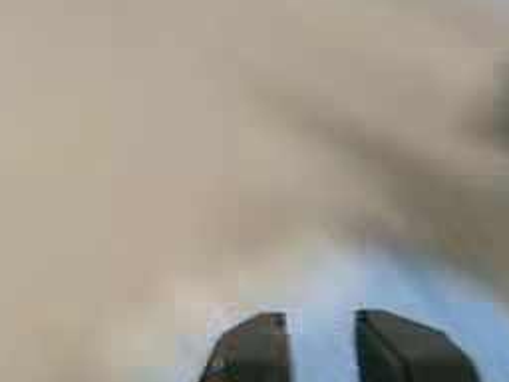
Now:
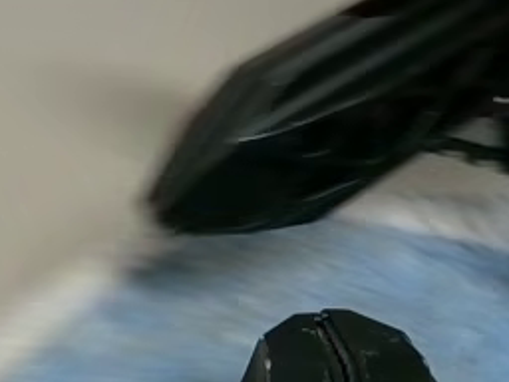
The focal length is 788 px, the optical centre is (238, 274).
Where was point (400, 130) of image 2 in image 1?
moved
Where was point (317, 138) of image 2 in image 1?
moved
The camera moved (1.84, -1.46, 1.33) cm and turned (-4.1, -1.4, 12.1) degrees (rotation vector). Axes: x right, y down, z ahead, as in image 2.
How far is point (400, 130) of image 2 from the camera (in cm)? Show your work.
Same point in image 1: it moved, so can't triangulate
Estimated depth ≈ 14.4 cm
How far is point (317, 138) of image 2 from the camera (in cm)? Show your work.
Same point in image 1: it moved, so can't triangulate
Estimated depth ≈ 13.5 cm
